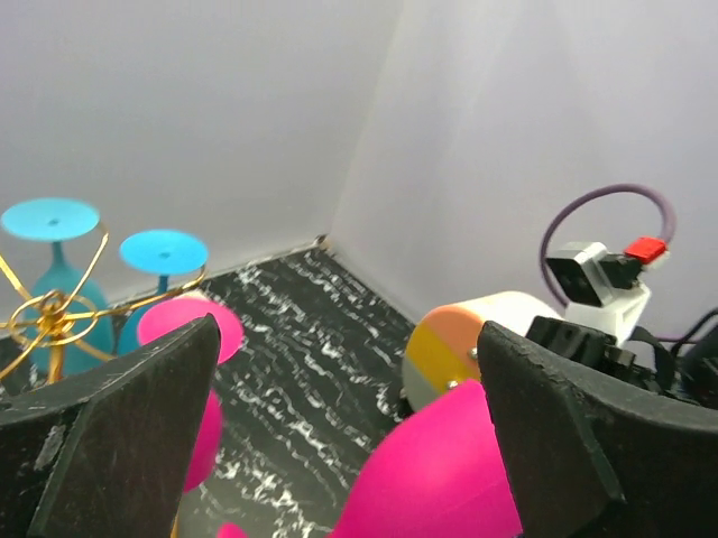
Of pixel <95, 77> and pixel <519, 212>, the one farther from the camera is pixel <519, 212>.
The depth of pixel <249, 45> is 28.7 inches.
The nearer to the camera, of pixel <528, 387> and pixel <679, 304>, is pixel <528, 387>.
Looking through the camera, pixel <110, 444> is about 3.3 inches away.
Measured in 3D, the distance from pixel <249, 45> to pixel <679, 304> is 31.7 inches.
Taking depth into account, pixel <110, 444> and pixel <528, 387> are 3.7 inches apart.
Pixel <670, 195> lies at a distance from pixel <519, 212> of about 9.2 inches.
